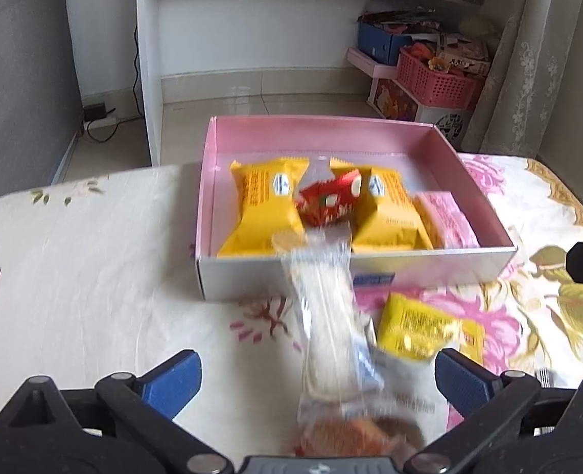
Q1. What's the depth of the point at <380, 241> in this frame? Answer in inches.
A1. 11.1 in

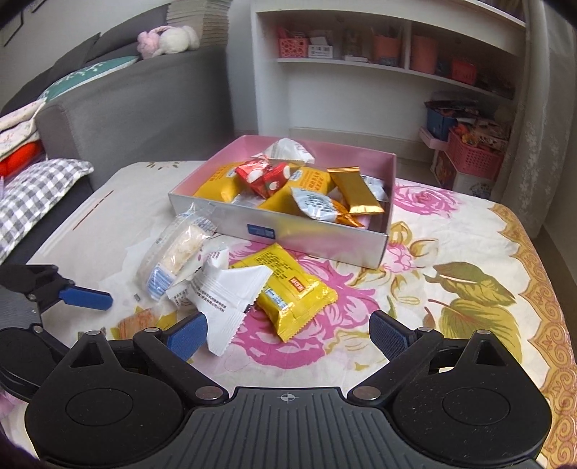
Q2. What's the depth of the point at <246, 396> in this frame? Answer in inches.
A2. 2.2 in

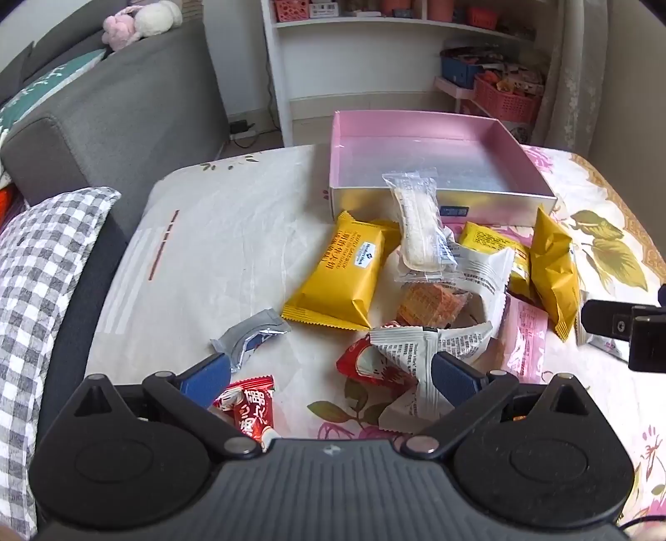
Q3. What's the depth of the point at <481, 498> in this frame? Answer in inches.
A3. 1.6 in

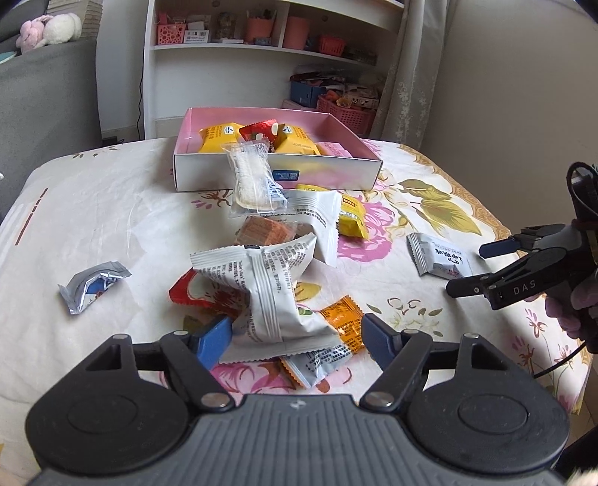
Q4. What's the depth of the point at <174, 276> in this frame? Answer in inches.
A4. 8.3 in

